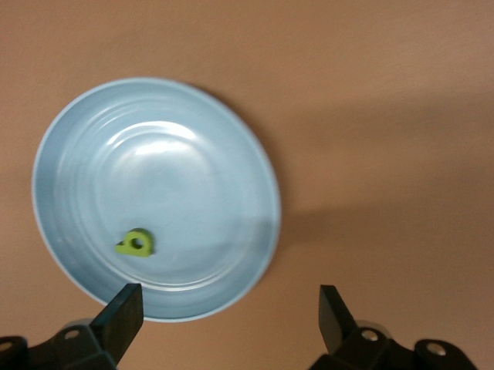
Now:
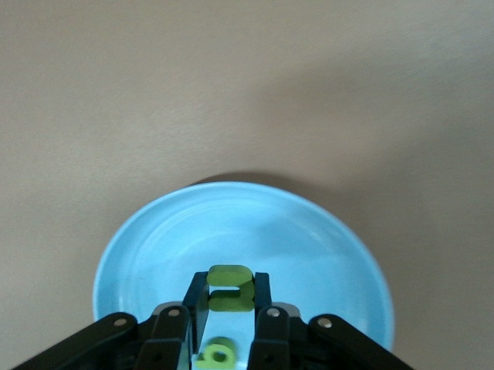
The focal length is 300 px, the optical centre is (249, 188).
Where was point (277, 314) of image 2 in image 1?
on the gripper
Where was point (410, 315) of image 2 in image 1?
[303, 237]
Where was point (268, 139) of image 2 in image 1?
[211, 59]
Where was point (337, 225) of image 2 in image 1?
[248, 135]
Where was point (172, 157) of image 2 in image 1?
[127, 59]
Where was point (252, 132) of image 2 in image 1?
[198, 50]
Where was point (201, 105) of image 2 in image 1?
[159, 18]
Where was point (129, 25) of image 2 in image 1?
out of view
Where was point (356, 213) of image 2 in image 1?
[273, 139]
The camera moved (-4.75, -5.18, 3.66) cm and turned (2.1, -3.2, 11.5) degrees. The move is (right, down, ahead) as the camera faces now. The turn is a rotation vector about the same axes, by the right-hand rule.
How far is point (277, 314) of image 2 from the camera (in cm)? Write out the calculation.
In image 1: it moves with the camera, so can't triangulate
Depth by eye: about 11.8 cm
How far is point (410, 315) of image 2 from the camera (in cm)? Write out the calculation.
In image 1: (303, 237)
Lens distortion: small
With the camera's turn undone = (303, 237) rotated by (-2.1, 3.2, -11.5) degrees = (331, 235)
Disparity in y = 235 - 315 = -80 px
Pixels from centre = 235 - 188 = 47 px
Depth = (focal length * move down - pixels from centre * move ahead) / disparity = (300 * (-5.18) - 47 * 3.66) / (-80) = (-1554 - 172.02) / (-80) = -1726.02 / (-80) = 21.6 cm
